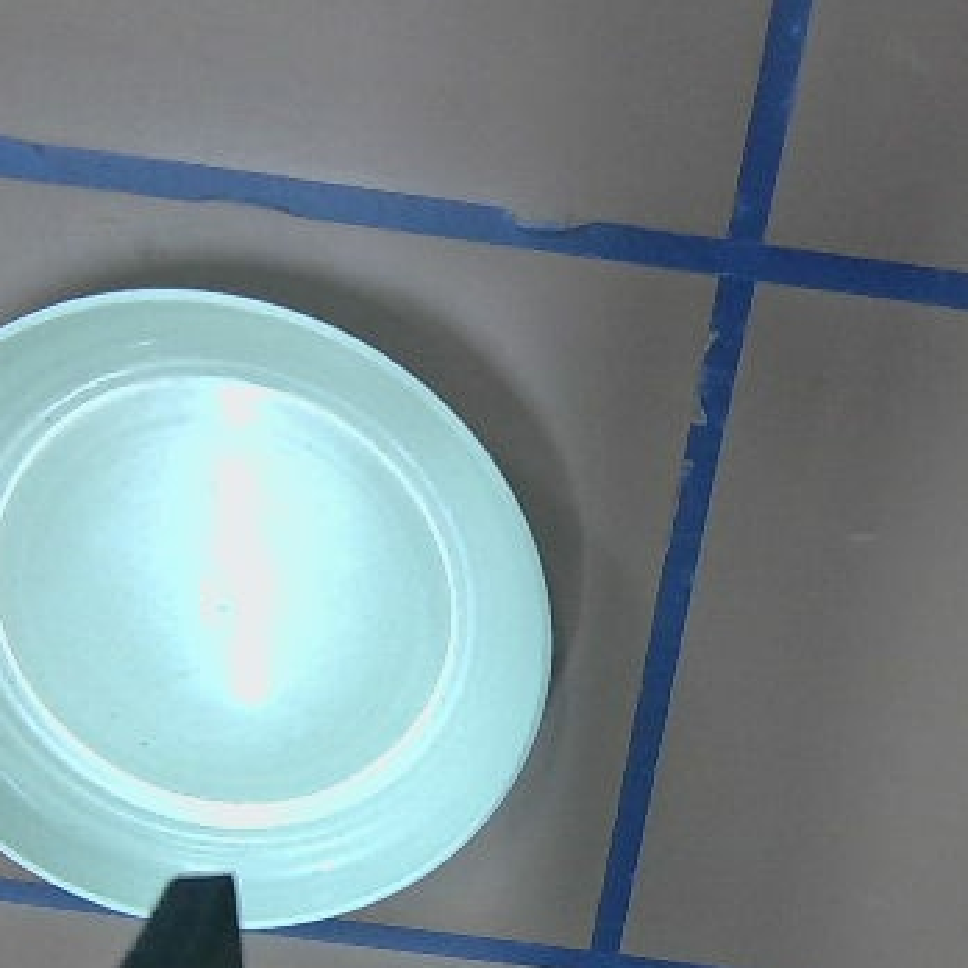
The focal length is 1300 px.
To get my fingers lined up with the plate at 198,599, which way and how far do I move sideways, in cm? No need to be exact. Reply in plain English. For the plate at 198,599: 11 cm left.
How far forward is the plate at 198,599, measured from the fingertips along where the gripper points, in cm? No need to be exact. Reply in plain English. Still 22 cm.
